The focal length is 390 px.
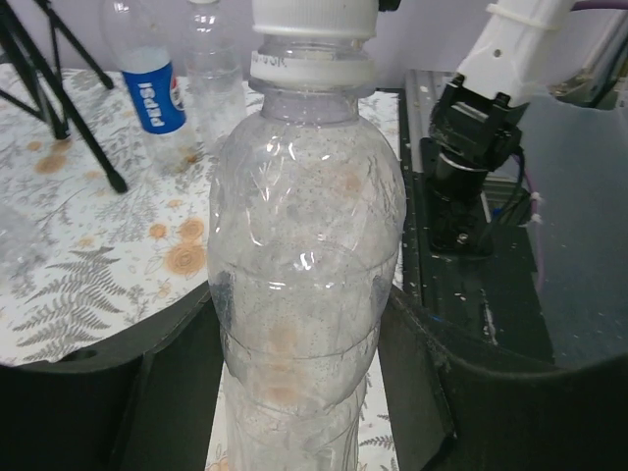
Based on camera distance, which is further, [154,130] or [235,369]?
[154,130]

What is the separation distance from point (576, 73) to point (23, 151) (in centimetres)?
85.6

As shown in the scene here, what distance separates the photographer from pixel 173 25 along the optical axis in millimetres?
638

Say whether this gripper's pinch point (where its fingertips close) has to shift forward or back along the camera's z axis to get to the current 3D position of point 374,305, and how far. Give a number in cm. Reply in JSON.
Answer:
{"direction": "back", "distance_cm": 4.0}

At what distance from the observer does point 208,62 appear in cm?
43.1

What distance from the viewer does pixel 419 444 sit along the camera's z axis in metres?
0.087

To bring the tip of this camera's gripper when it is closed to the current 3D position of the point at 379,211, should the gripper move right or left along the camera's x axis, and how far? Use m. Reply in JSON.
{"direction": "right", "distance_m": 0.020}

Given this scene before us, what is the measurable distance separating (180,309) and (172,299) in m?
0.303

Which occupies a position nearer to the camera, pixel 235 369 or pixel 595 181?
pixel 235 369

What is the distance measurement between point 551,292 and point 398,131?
29.9 cm

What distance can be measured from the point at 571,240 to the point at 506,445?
48.2cm

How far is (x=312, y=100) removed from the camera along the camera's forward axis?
0.093 metres

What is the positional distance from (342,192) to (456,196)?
15.83 inches

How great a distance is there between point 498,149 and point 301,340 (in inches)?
13.85

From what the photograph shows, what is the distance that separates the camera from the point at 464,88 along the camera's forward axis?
36.7cm

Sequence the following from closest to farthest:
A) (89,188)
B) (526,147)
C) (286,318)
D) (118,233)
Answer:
(286,318), (118,233), (89,188), (526,147)

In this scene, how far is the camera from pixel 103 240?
43.5cm

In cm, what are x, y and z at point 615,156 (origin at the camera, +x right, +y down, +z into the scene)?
(44.0, -11.7, 54.0)

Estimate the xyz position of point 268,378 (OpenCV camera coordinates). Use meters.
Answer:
(-0.011, 0.040, 0.111)

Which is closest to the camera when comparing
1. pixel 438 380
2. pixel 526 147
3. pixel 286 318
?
pixel 438 380

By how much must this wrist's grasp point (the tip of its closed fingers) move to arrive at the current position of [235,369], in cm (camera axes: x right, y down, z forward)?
(-2.0, 2.2, -3.2)

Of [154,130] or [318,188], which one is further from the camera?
[154,130]

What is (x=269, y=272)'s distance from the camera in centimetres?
9.7

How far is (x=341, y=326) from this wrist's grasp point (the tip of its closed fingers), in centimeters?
4.7

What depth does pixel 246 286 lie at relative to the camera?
0.332 ft

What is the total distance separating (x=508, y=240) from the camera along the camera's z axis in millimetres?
442

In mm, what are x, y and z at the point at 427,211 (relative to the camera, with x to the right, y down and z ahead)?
(146, -33, 463)
